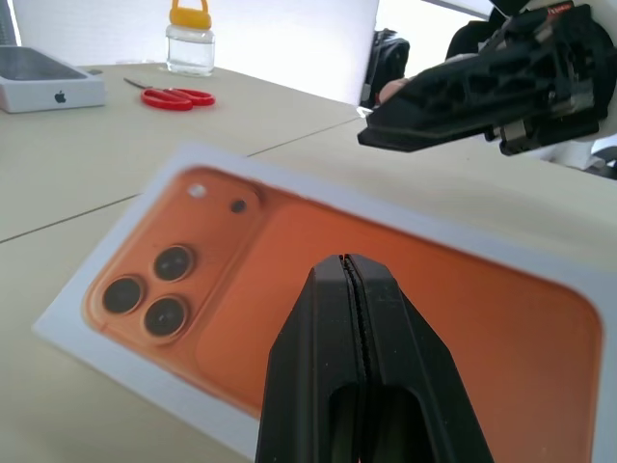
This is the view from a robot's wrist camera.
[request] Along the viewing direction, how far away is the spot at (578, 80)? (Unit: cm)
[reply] 14.7
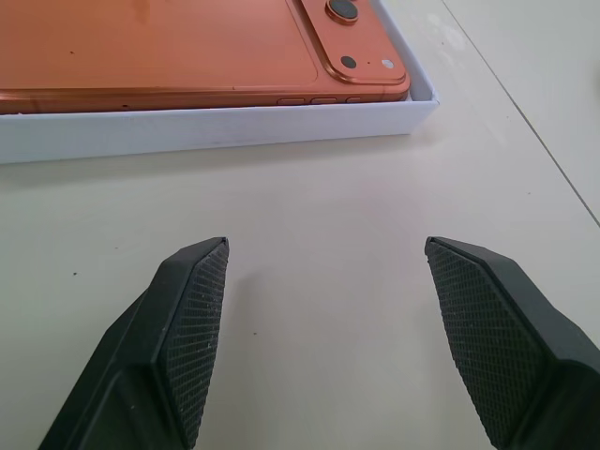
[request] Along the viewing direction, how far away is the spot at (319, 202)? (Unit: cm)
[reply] 14.2
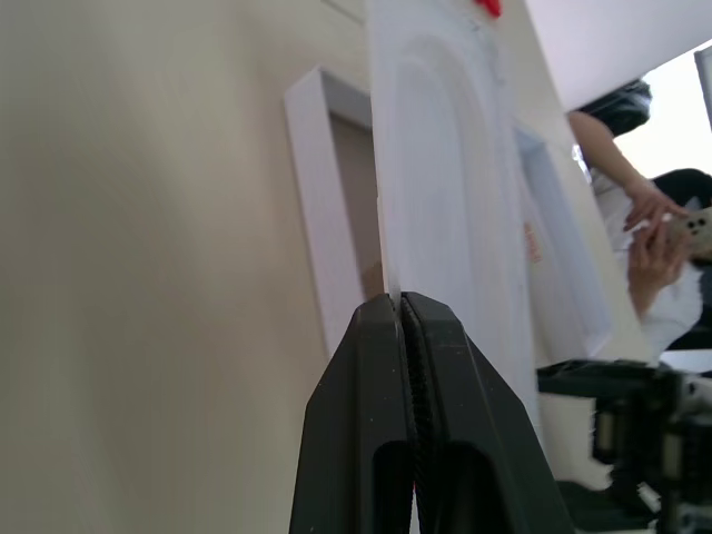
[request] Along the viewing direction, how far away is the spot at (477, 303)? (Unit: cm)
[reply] 16.3
